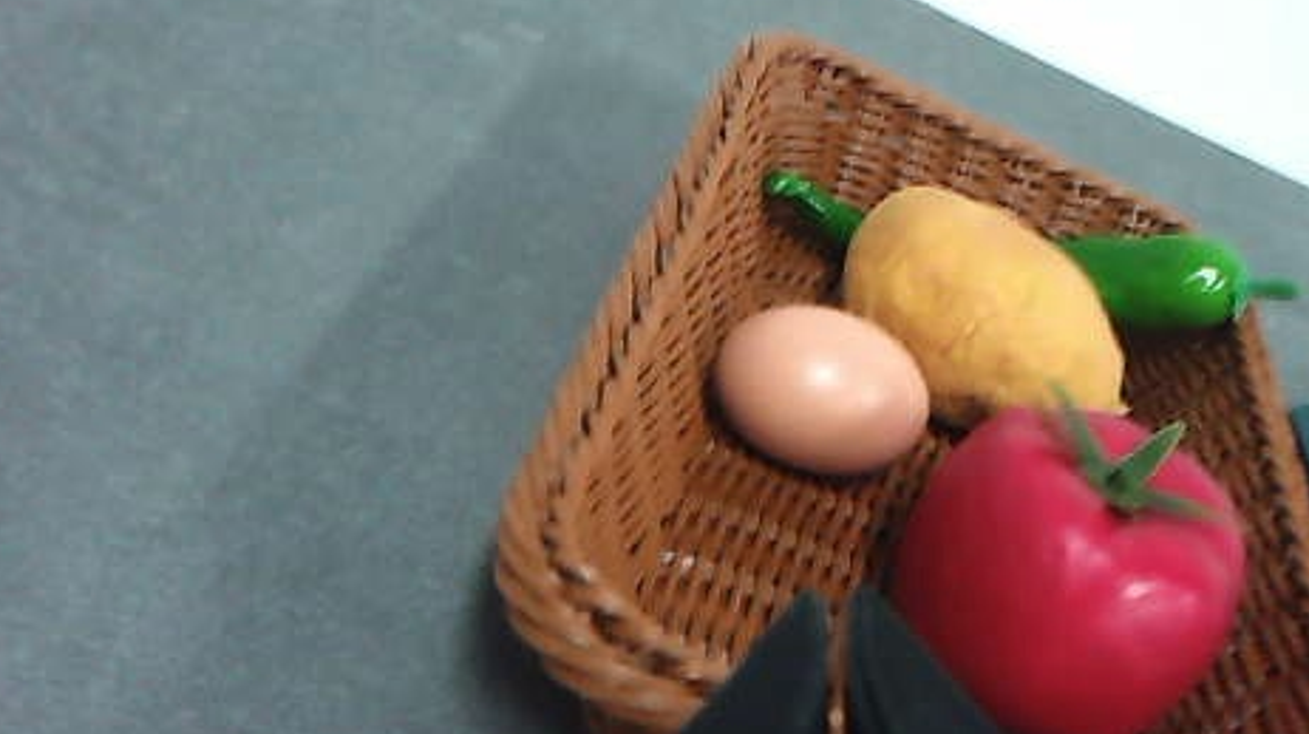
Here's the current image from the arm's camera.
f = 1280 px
width of the pale pink fruit at (817,386)? Measure in centimetres.
Answer:
5.9
Can you tell me which is farther away, the orange-yellow fruit at (984,310) or the deep-red tomato?
Answer:
orange-yellow fruit
Is the pale pink fruit at (817,386) farther from the camera than the green pepper, or is it the other way around?
Answer:
green pepper
